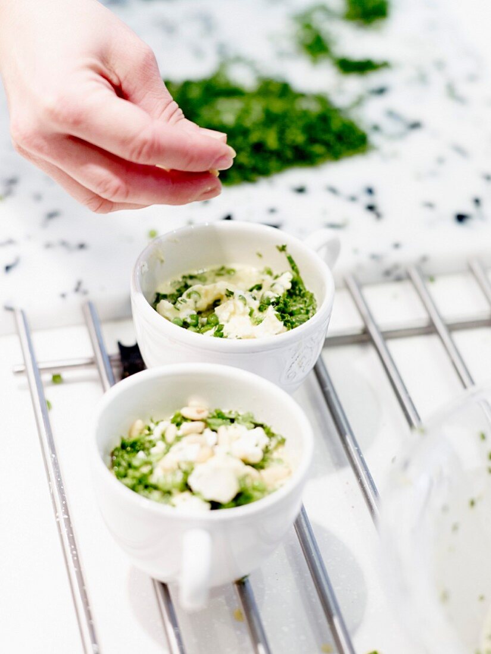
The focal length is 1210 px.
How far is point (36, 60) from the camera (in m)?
0.535
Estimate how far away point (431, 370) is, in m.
0.629
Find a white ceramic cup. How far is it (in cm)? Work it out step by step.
Position in the image: (210, 530)
Edges: (197, 365), (199, 607)
Size in the image = sqrt((199 - 197)^2 + (607 - 365)^2) = 242 px
Real size ≈ 9.5 cm
Depth = focal length * real size / size in the image = 1210 * 9.5 / 242 = 47.5 cm
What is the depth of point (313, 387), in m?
0.614
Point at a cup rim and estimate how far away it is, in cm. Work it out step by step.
Position in the image: (209, 514)
Edges: (93, 437), (313, 449)
Size in the image = sqrt((313 - 93)^2 + (449 - 437)^2) = 220 px
Real size ≈ 8.8 cm
Depth = focal length * real size / size in the image = 1210 * 8.8 / 220 = 48.4 cm
